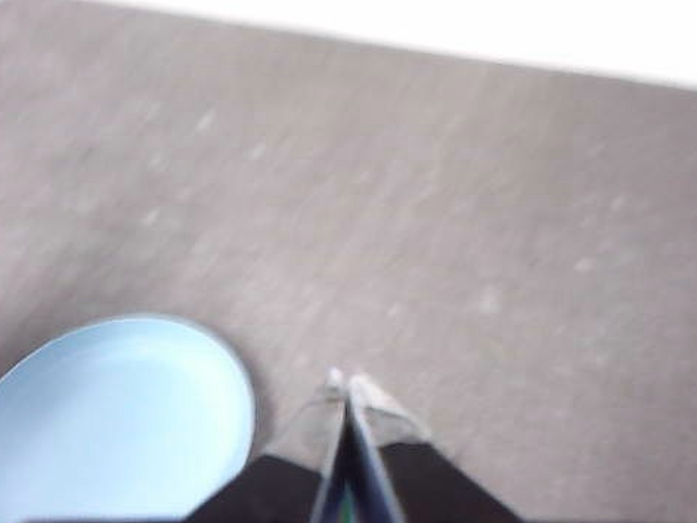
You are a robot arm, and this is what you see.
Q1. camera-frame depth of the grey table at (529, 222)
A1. About 57.4 centimetres.

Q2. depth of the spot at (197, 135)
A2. About 68.7 centimetres.

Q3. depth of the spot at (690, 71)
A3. About 68.2 centimetres.

